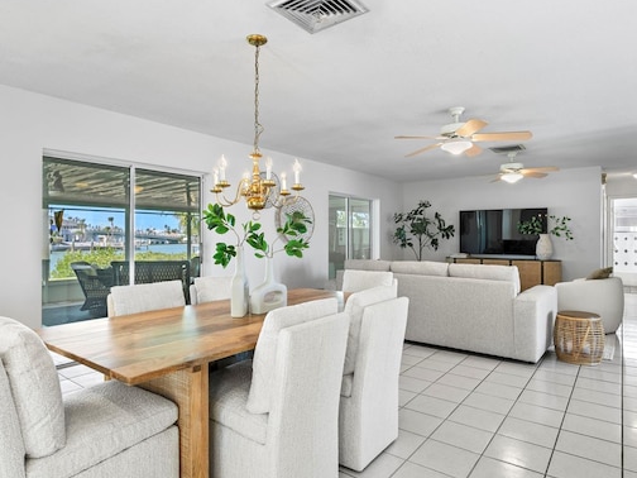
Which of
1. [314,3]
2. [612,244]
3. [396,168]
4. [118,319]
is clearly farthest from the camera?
[612,244]

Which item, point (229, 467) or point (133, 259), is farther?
point (133, 259)

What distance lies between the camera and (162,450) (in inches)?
69.8

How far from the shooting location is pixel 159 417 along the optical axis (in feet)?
5.85

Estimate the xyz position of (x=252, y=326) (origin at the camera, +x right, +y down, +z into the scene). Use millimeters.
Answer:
(-357, 471, 2294)

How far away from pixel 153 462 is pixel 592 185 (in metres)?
7.74

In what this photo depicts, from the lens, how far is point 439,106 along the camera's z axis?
12.4 feet

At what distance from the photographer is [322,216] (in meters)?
6.57

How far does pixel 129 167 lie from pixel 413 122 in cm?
290

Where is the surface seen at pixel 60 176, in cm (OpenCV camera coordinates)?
(-232, -56, 378)

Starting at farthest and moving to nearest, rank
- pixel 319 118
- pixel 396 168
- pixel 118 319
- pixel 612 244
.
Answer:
pixel 612 244, pixel 396 168, pixel 319 118, pixel 118 319

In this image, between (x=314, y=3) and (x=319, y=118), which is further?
(x=319, y=118)

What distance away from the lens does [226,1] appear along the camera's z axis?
2.09 meters

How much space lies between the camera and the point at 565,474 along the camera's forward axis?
220 centimetres

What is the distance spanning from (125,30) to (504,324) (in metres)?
3.85

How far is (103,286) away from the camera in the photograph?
13.7 feet

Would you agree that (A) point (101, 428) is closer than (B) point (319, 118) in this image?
Yes

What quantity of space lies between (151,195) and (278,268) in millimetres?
2022

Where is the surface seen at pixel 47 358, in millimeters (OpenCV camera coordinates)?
(-962, 423, 1507)

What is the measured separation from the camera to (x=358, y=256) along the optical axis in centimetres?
781

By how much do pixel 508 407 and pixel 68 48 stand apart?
3775 millimetres

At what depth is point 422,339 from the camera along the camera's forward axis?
15.1 ft

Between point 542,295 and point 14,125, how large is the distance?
4.84 m
